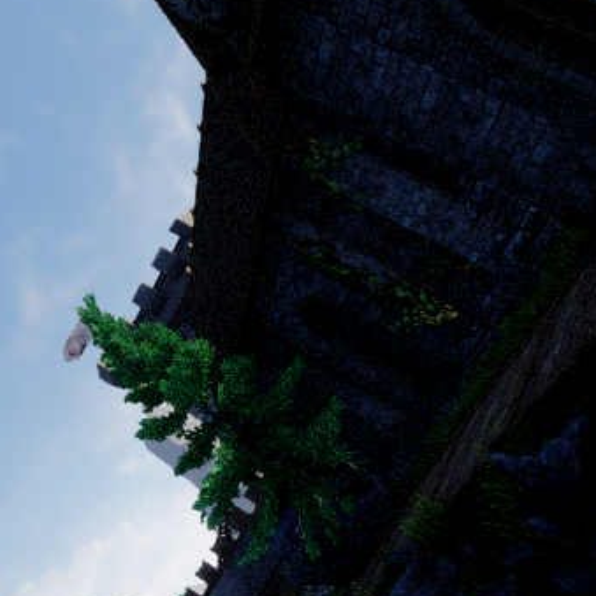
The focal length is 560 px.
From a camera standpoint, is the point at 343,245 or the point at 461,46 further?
the point at 343,245

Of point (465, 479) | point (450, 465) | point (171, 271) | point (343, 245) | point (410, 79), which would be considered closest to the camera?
point (465, 479)

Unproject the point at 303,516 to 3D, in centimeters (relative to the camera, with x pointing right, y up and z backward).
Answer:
(13, -507, -1244)

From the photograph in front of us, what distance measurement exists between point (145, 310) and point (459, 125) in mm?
30429

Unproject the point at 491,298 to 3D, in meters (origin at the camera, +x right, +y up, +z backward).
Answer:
(3.89, -0.06, -11.30)

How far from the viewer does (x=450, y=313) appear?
12.0 m

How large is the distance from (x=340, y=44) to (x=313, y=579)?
39.7ft

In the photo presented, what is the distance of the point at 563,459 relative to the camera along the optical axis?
4.13m

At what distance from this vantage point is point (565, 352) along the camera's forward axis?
5.59 metres

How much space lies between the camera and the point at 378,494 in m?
12.0

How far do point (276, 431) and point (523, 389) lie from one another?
7.89 meters

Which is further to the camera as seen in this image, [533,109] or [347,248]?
[347,248]

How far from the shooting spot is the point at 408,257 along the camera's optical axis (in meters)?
12.1

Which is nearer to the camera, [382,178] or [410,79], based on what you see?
[410,79]

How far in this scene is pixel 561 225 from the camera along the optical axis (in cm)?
987

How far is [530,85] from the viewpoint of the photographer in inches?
261

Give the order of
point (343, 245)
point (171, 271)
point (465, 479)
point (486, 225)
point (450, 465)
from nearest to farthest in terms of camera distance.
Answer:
point (465, 479) < point (450, 465) < point (486, 225) < point (343, 245) < point (171, 271)

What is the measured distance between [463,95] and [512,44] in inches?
32.2

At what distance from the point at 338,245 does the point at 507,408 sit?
6.55 meters

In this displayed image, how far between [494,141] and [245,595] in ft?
110

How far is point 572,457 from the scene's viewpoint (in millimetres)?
4101

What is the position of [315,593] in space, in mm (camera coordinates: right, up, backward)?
(1111, -18418, -32860)

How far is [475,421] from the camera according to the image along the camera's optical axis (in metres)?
8.83
